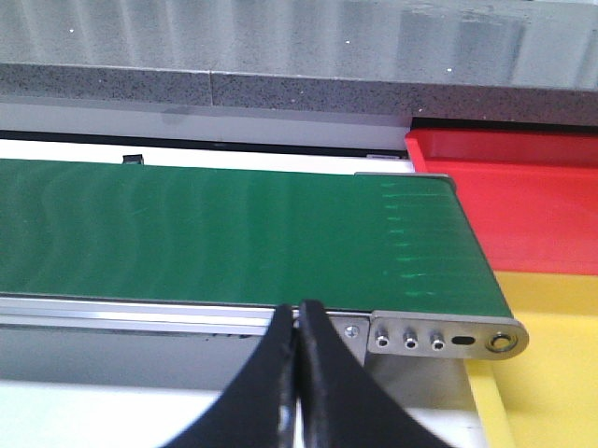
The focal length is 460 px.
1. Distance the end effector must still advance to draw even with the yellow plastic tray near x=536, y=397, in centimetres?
about 12.5 cm
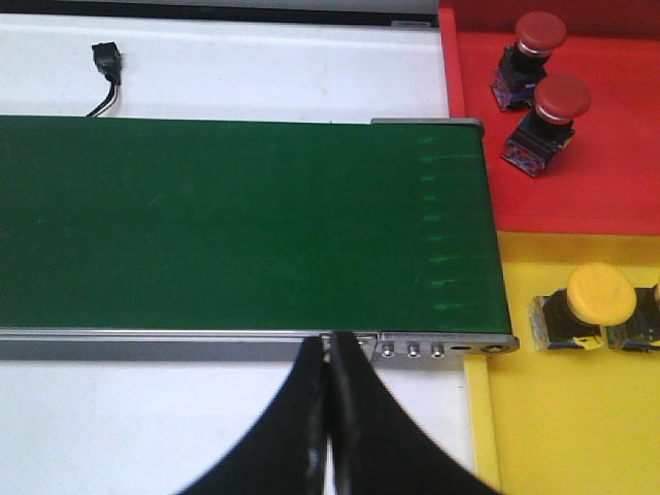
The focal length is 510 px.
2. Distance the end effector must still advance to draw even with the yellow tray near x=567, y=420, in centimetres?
about 16.9 cm
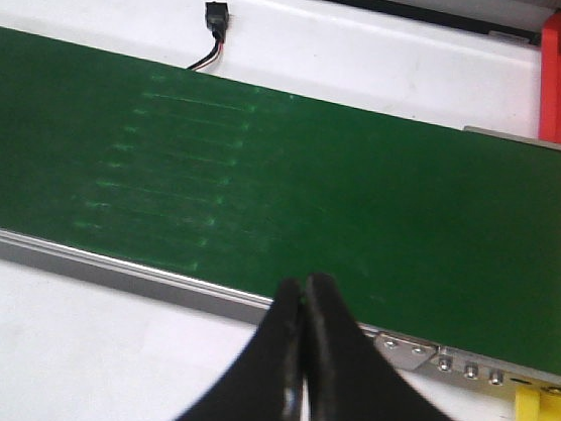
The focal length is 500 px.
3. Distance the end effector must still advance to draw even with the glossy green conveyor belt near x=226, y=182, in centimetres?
about 20.1 cm
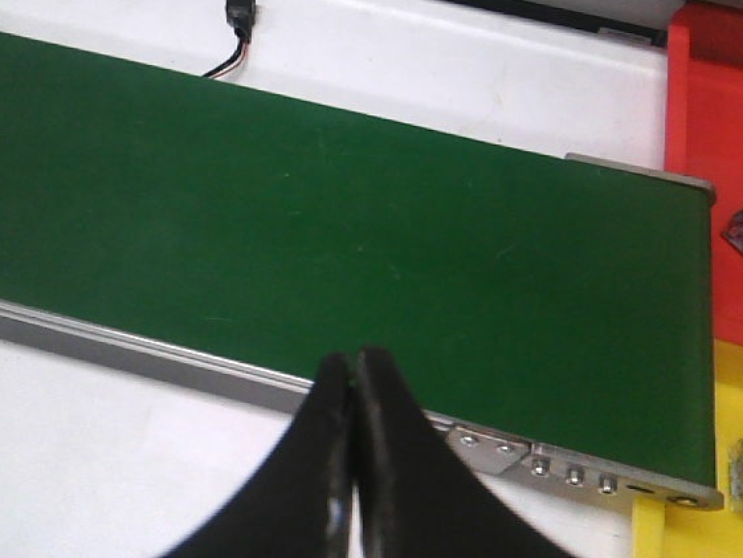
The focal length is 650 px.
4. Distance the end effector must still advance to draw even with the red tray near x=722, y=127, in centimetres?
about 34.4 cm
